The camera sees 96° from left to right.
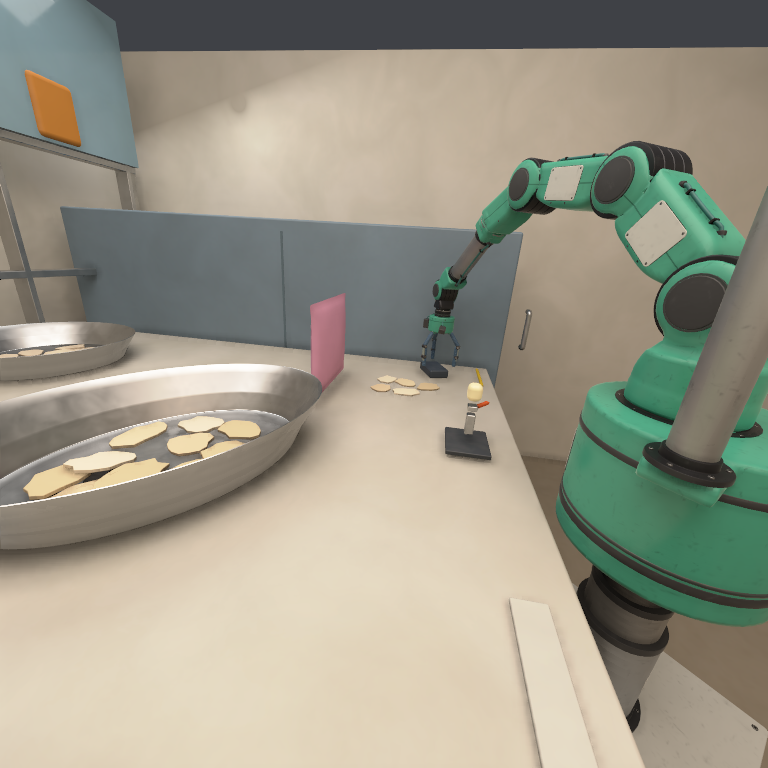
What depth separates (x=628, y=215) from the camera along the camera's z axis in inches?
24.07

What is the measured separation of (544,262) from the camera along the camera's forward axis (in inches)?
77.29

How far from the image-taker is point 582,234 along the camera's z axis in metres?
1.888

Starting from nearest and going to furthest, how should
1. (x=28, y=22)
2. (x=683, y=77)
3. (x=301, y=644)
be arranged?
(x=301, y=644) < (x=28, y=22) < (x=683, y=77)

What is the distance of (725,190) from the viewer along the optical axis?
1729mm

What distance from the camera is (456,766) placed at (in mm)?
332

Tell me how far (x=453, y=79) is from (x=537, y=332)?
1.398 meters

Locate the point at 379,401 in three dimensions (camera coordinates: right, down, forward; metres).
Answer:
(-0.015, 0.058, 1.141)

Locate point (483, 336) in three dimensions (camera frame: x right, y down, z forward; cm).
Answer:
(43.6, -20.8, 151.7)

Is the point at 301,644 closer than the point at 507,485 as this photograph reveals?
Yes

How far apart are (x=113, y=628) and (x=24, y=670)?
7.9 centimetres

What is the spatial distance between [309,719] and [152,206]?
2742 millimetres

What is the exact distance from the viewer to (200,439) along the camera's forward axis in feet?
2.716

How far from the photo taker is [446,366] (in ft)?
5.114

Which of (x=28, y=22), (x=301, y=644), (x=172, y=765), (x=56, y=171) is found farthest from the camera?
(x=56, y=171)

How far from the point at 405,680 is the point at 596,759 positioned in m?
0.196

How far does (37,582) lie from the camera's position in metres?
0.479

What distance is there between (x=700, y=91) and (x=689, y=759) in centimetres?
247.3

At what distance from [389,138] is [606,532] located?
6.806 feet

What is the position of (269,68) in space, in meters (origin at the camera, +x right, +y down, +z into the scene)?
(-0.613, -1.689, 1.855)

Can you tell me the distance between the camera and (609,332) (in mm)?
2034

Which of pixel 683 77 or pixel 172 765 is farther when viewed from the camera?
pixel 683 77

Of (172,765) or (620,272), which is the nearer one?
(172,765)
